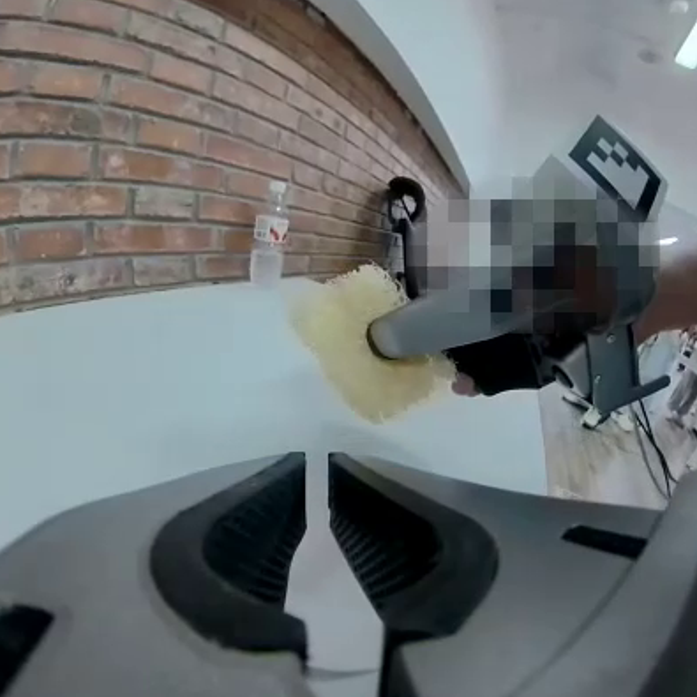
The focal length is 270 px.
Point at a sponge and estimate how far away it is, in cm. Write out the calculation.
Location: (332, 318)
Opposite edges: (328, 280), (412, 405)
Apparent span = √((412 − 328)² + (405 − 280)²) = 151 px
Real span ≈ 8.3 cm
Distance from the camera = focal length × real span / apparent span = 270 × 8.3 / 151 = 14.8 cm
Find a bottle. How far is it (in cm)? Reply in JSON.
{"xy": [270, 230], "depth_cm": 52.1}
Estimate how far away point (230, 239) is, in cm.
53.6
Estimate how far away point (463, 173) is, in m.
1.436
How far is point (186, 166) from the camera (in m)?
0.404
